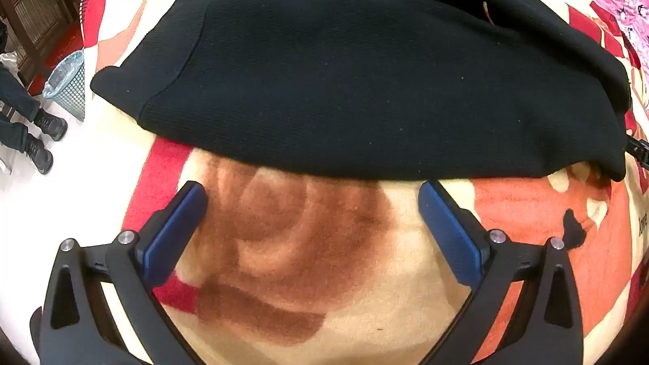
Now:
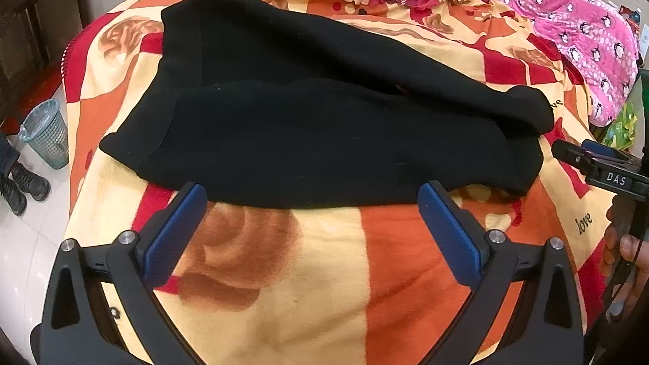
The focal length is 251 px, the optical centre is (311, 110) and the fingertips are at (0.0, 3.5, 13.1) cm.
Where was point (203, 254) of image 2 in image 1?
[237, 255]
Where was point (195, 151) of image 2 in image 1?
[228, 84]
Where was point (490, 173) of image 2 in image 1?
[606, 146]
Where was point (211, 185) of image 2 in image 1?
[252, 139]
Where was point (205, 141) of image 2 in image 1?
[245, 68]
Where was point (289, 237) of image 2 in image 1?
[376, 229]
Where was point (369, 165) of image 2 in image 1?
[488, 117]
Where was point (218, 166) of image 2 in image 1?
[265, 107]
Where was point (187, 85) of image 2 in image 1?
out of view
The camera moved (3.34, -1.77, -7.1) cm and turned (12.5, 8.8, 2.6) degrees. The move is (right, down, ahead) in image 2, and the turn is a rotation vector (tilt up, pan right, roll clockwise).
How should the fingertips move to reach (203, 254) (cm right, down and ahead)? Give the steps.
Same point in image 1: (237, 255)
Lens distortion: too large to triangulate
Depth by eye ≈ 14.1 cm
Right of the camera ≈ -7.5 cm
Down from the camera ≈ 10.0 cm
From the fingertips = (right, down, depth) - fingertips = (-7.5, 10.0, 14.1) - (0.0, 3.5, 13.1) = (-7.5, 6.5, 1.0) cm
Between the fingers? no
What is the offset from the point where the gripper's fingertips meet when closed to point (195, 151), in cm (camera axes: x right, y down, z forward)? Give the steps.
Same point in image 1: (228, 84)
Lens distortion: too large to triangulate
Depth by eye ≈ 18.7 cm
Right of the camera ≈ -9.5 cm
Down from the camera ≈ 3.4 cm
From the fingertips = (right, down, depth) - fingertips = (-9.5, 3.4, 18.7) - (0.0, 3.5, 13.1) = (-9.5, -0.1, 5.6) cm
Between the fingers? no
